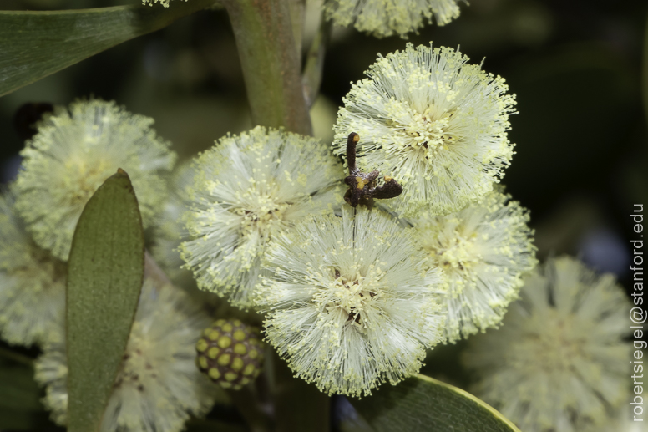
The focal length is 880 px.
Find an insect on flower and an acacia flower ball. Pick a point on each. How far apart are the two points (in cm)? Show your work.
Insect on flower: at (366, 180), depth ≈ 4.7 cm
Acacia flower ball: at (351, 302), depth ≈ 4.9 cm
Difference across the image ≈ 0.7 cm
Depth difference = 4.9 - 4.7 = 0.2 cm
Total distance = √(difference across the image² + depth difference²) = √(0.7² + 0.2²) = 0.7 cm
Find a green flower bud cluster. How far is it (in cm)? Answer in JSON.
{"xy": [230, 353], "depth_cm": 5.1}
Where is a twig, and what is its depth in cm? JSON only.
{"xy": [316, 62], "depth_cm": 5.6}
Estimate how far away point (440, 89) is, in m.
0.048
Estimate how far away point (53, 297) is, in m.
0.062
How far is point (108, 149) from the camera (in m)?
0.058
